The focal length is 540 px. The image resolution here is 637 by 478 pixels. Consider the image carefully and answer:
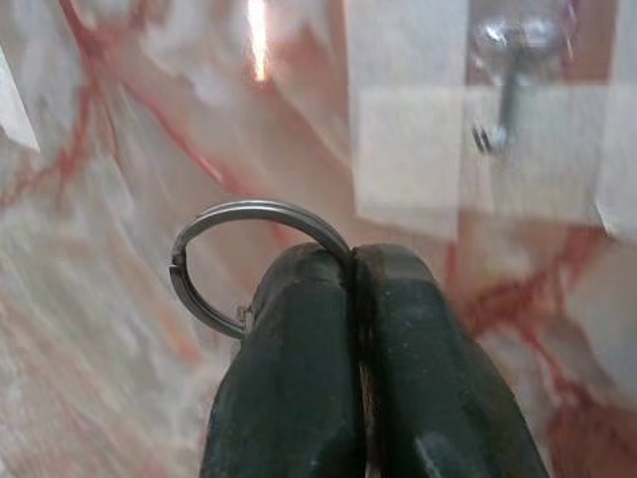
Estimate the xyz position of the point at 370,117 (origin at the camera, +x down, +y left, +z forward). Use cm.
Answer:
(-3.7, -1.6, 16.4)

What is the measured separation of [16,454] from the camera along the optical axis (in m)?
0.697

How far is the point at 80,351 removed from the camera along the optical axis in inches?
15.55

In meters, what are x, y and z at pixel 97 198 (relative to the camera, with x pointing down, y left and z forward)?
(-0.021, 0.118, 0.282)

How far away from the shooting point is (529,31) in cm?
12.8

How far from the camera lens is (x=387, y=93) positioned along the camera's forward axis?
0.156 meters

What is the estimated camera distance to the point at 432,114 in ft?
0.497

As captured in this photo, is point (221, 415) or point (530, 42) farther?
point (530, 42)

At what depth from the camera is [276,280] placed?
8.1 cm

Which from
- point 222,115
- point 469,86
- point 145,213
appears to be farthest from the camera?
point 145,213

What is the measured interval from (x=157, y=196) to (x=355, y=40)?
133 mm

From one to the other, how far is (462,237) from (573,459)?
88 millimetres

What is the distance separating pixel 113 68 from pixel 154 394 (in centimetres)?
21.8

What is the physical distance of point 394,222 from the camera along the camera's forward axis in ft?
0.582

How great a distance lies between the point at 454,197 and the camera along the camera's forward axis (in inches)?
6.32

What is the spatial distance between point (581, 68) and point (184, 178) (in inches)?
6.33

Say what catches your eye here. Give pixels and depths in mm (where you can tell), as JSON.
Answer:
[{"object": "hook", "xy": [509, 82], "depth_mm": 136}, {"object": "key ring", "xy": [226, 260]}]

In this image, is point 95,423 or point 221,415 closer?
point 221,415
